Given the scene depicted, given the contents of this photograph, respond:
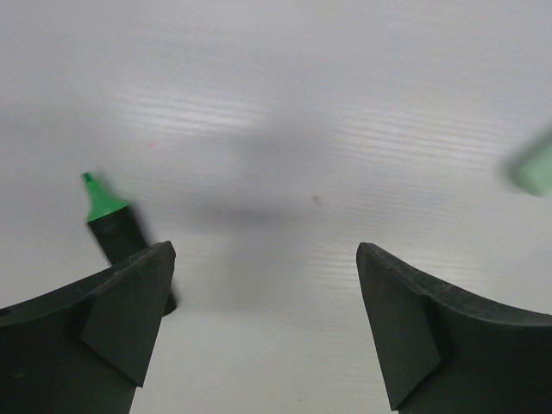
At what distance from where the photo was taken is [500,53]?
195 mm

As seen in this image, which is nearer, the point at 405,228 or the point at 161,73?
the point at 161,73

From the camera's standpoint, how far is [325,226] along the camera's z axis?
0.213m

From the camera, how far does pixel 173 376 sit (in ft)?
0.758

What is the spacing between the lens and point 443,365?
7.3cm

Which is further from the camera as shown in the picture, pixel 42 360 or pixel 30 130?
pixel 30 130

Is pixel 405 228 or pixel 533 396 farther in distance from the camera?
pixel 405 228

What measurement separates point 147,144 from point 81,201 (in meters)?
0.054

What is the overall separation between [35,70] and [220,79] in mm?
104

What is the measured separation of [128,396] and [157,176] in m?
0.128

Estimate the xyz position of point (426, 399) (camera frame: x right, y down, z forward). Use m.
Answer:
(0.037, 0.047, 0.083)

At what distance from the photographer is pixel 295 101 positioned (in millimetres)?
197

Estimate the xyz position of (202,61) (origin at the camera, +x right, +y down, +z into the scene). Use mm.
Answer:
(-43, -85, 191)

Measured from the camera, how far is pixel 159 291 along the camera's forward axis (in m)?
0.131

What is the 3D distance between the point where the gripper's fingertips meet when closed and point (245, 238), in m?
0.065

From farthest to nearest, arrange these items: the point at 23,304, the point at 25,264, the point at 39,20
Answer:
1. the point at 25,264
2. the point at 39,20
3. the point at 23,304

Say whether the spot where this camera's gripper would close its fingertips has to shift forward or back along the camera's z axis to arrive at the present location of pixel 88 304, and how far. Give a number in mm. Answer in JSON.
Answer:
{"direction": "back", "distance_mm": 66}

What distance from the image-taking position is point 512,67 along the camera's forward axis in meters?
0.197

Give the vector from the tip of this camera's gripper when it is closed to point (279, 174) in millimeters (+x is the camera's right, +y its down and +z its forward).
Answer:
(6, -39, 56)

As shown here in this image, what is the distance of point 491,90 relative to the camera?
199 mm

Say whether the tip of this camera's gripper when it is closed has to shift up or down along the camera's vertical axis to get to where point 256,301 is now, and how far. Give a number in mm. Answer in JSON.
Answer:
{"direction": "down", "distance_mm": 43}

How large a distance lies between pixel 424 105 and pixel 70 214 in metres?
0.225

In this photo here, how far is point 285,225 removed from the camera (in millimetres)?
212

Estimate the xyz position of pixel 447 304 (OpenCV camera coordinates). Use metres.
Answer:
(0.039, 0.022, 0.077)

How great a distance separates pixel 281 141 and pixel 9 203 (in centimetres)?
16.9

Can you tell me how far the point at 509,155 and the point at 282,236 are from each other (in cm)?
15.0

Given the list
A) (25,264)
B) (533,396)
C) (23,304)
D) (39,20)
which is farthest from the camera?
(25,264)
